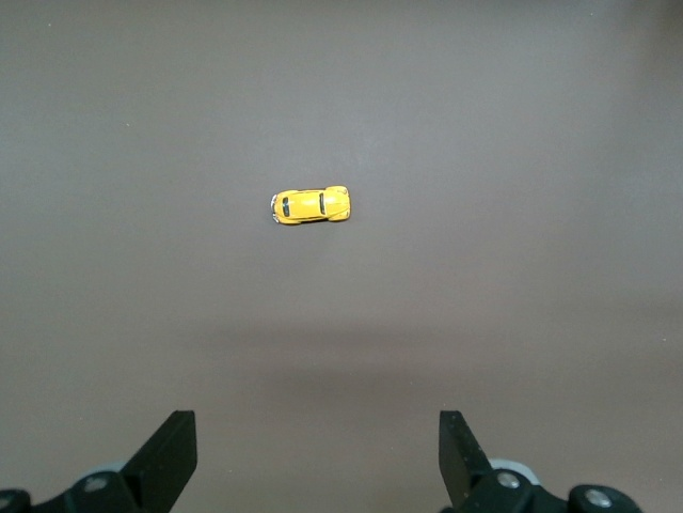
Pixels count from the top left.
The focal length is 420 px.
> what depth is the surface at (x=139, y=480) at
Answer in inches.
Measured from the camera, the surface at (x=139, y=480) is 4.5 inches away.
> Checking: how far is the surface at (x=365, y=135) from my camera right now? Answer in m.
From the viewpoint of this photo, the surface at (x=365, y=135) is 0.587 meters away.
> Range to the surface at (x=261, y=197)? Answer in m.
Along the camera's viewing axis, the surface at (x=261, y=197) is 0.596 meters out.
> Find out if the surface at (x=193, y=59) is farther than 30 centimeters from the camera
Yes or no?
yes
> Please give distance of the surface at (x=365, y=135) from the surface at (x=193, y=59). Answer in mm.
distance from the surface at (x=365, y=135) to the surface at (x=193, y=59) is roughly 264 millimeters
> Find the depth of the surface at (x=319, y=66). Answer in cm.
Relative to the camera, the surface at (x=319, y=66) sits at a depth of 57.8 centimeters.
